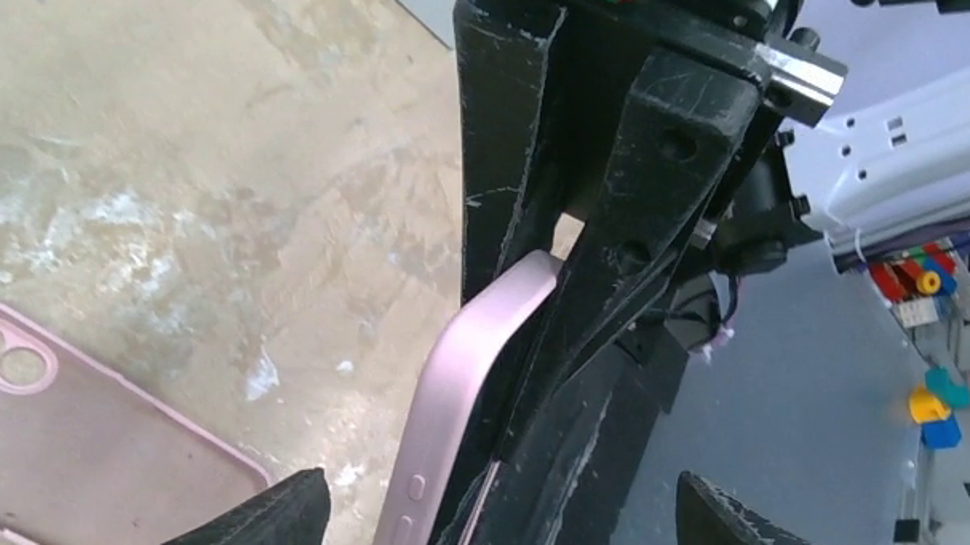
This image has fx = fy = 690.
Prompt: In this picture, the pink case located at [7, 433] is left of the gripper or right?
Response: left

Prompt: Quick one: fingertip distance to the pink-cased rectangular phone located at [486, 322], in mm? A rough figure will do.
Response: 36

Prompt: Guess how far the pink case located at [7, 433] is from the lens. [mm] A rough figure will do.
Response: 274

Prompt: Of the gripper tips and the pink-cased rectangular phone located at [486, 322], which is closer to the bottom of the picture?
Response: the gripper tips

